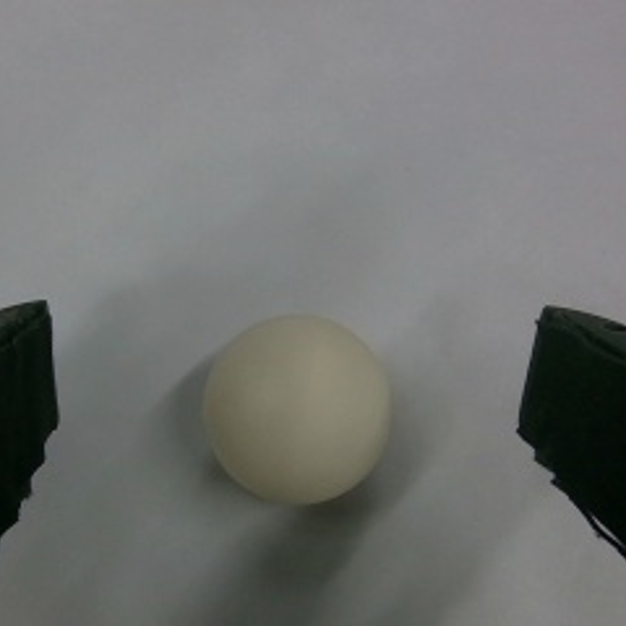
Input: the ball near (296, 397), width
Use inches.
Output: 1.5
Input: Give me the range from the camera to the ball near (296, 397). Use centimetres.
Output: 10.8
